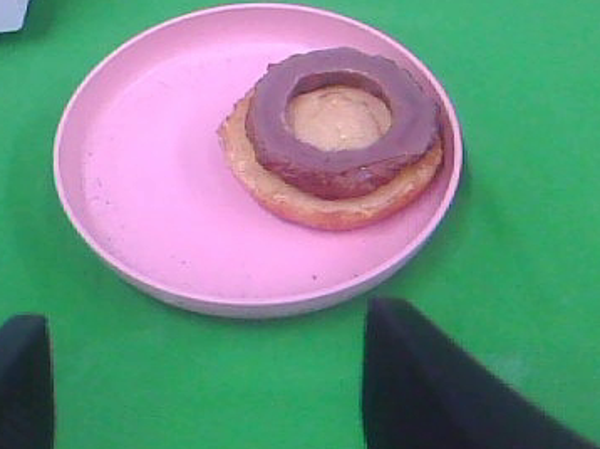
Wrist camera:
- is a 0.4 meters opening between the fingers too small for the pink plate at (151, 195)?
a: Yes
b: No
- b
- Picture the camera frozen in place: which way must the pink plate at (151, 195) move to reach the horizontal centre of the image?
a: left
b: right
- b
